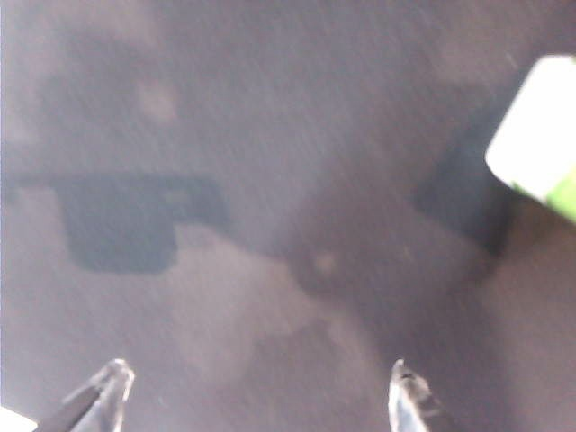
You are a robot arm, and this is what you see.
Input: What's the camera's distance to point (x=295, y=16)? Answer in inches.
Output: 4.4 inches.
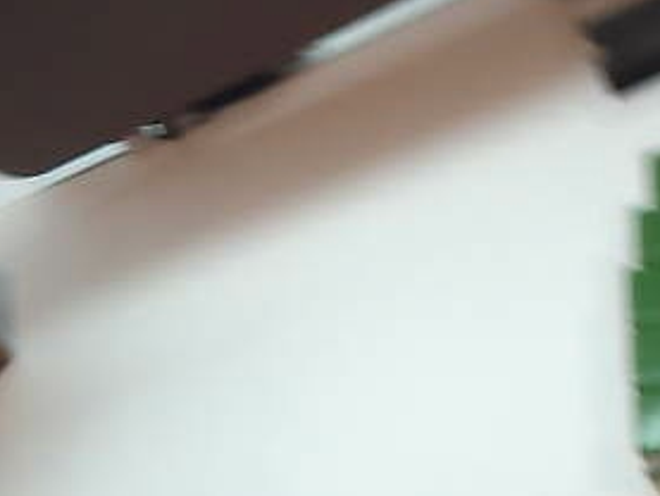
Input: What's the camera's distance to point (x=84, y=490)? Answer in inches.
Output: 26.0 inches.
